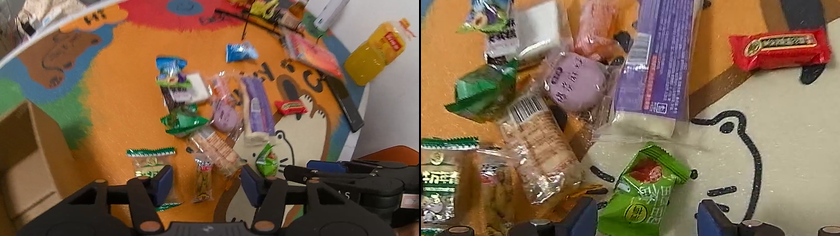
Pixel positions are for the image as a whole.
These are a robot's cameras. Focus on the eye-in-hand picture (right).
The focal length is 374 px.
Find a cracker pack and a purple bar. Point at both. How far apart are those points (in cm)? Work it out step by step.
Cracker pack: at (539, 152), depth ≈ 24.0 cm
Purple bar: at (660, 57), depth ≈ 24.1 cm
Difference in the image plane ≈ 10.1 cm
Depth difference = 24.1 - 24.0 = 0.1 cm
Straight-line distance = sqrt(difference in the image plane^2 + depth difference^2) = sqrt(10.1^2 + 0.1^2) = 10.1 cm
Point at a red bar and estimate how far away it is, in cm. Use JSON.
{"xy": [779, 48], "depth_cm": 23.8}
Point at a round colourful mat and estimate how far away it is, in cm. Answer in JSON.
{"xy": [809, 147], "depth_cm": 22.7}
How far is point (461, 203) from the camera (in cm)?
25.2
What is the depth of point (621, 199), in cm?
21.1
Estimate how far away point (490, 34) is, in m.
0.283
